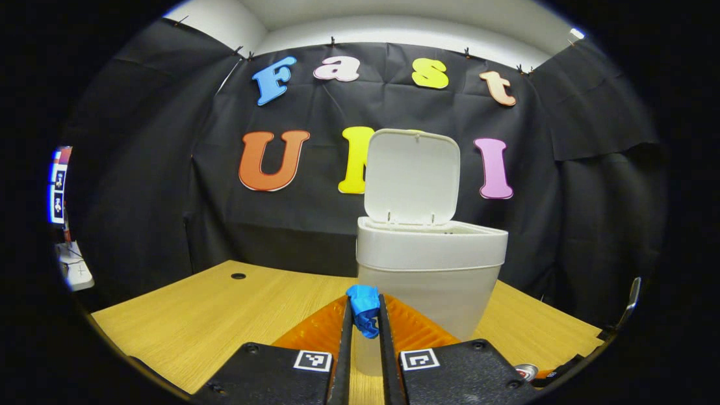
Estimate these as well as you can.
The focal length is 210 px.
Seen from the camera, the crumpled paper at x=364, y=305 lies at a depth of 0.127 meters.
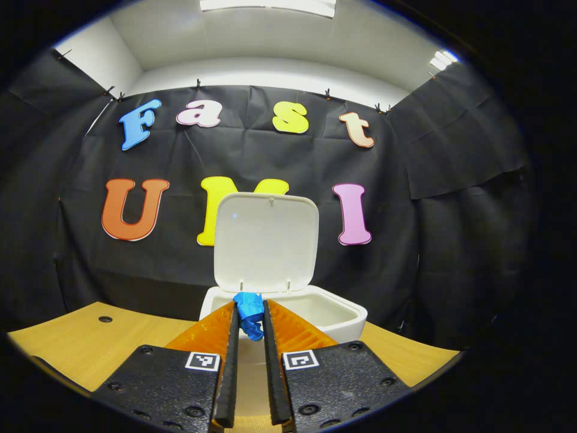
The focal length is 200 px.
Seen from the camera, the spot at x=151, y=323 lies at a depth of 0.431 meters.
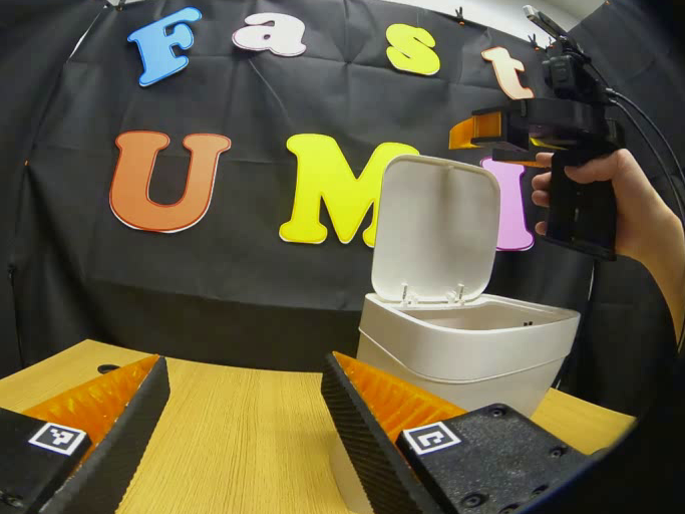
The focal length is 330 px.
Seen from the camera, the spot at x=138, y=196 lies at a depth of 0.648 meters.
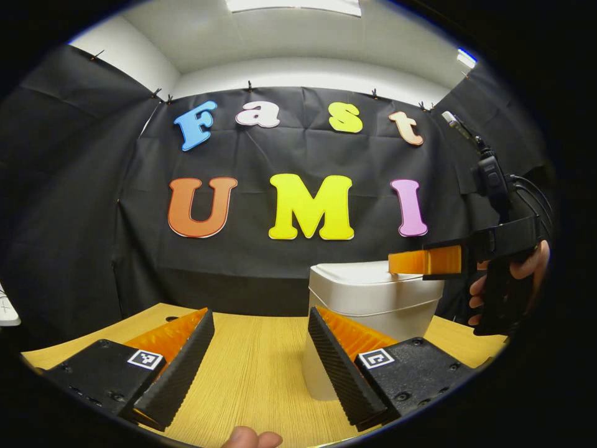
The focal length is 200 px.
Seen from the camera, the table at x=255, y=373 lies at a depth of 0.309 meters.
